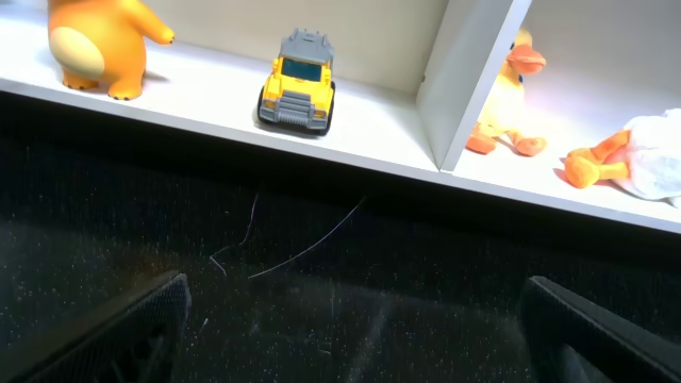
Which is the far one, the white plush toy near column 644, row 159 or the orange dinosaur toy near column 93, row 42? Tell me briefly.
The white plush toy is farther.

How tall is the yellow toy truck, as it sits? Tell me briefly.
It's 7.2 cm tall.

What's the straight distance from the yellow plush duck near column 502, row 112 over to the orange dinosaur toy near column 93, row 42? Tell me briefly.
Roughly 36.3 cm.

